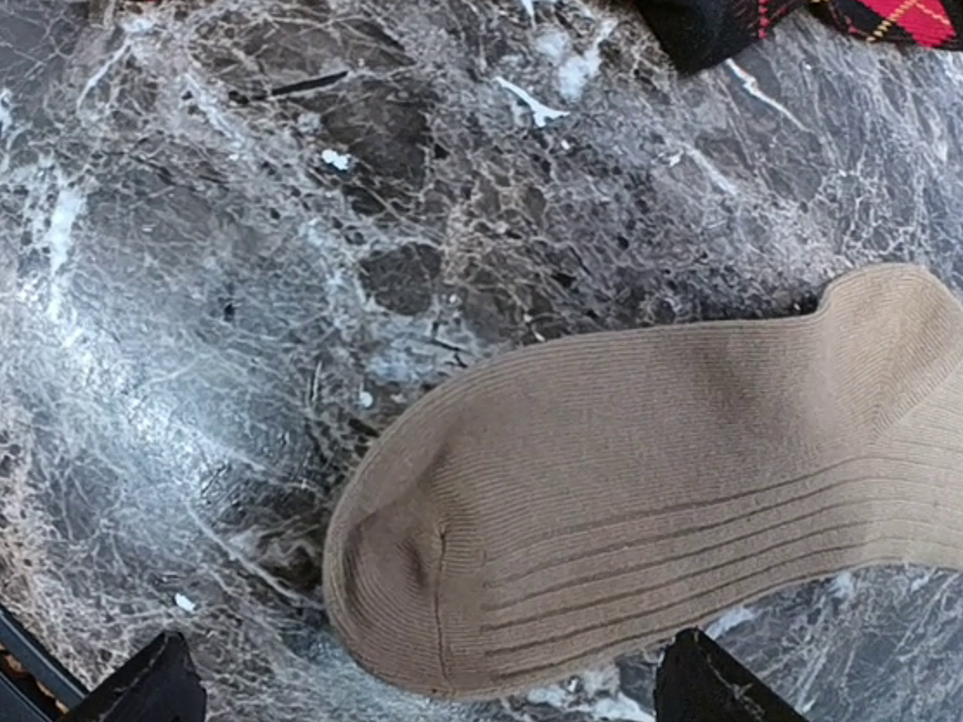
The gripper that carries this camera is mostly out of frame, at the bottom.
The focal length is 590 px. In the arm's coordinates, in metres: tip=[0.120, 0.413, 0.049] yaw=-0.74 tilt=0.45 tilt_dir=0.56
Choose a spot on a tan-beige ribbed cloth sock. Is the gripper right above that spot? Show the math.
Tan-beige ribbed cloth sock: pixel (601, 490)
Where the gripper would land: (409, 629)
Offset right in the image ≈ 0.045 m
Offset up in the image ≈ 0.031 m
Image right, in the arm's axes = (cos(yaw), sin(yaw)) = (cos(-0.74), sin(-0.74)) = (0.738, -0.674)
Image up, in the arm's axes = (-sin(yaw), cos(yaw)) = (0.674, 0.738)
Move = offset right * image right + offset up * image up = 0.045 * (0.738, -0.674) + 0.031 * (0.674, 0.738) = (0.054, -0.007) m
Target = tip + move = (0.120, 0.413) + (0.054, -0.007) = (0.174, 0.406) m
Distance to move = sqrt(0.054^2 + (-0.007)^2) = 0.054 m
Lined up (within 0.02 m)? 0.054 >= 0.02, so no
